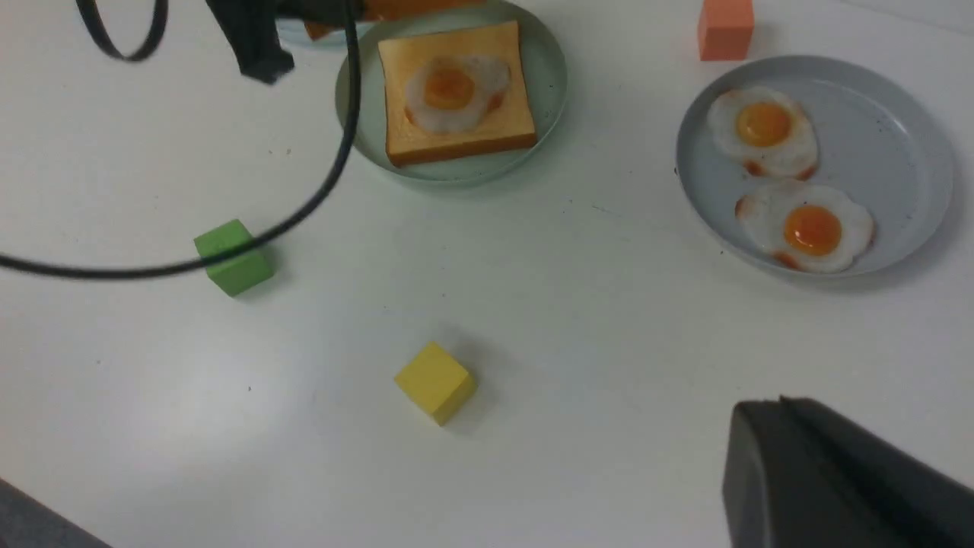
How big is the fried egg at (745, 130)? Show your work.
Actual span ≈ 7.5 cm
Edges: (709, 127), (814, 136)
Span in the image = √((814 − 709)² + (136 − 127)²) = 105 px
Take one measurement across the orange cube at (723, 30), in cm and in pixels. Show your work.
Actual span ≈ 4.1 cm
Edges: (698, 30), (752, 30)
Span in the image = 752 − 698 = 54 px
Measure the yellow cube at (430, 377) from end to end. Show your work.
Actual span ≈ 4.4 cm
Edges: (412, 360), (461, 406)
Span in the image = √((461 − 412)² + (406 − 360)²) = 67 px
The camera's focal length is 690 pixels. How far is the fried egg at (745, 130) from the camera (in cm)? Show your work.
Distance from the camera = focal length × actual span ÷ span in the image = 690 × 7.5 ÷ 105 = 49.3 cm
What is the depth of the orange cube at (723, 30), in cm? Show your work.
Distance from the camera = focal length × actual span ÷ span in the image = 690 × 4.1 ÷ 54 = 52.4 cm
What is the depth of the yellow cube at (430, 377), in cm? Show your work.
Distance from the camera = focal length × actual span ÷ span in the image = 690 × 4.4 ÷ 67 = 45.3 cm
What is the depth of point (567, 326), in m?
0.476
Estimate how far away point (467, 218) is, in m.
0.518
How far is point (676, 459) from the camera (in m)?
0.434
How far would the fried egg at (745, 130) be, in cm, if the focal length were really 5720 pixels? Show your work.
Distance from the camera = focal length × actual span ÷ span in the image = 5720 × 7.5 ÷ 105 = 408.6 cm
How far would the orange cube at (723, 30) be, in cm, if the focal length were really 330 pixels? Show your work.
Distance from the camera = focal length × actual span ÷ span in the image = 330 × 4.1 ÷ 54 = 25.1 cm
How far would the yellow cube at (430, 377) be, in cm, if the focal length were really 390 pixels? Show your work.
Distance from the camera = focal length × actual span ÷ span in the image = 390 × 4.4 ÷ 67 = 25.6 cm
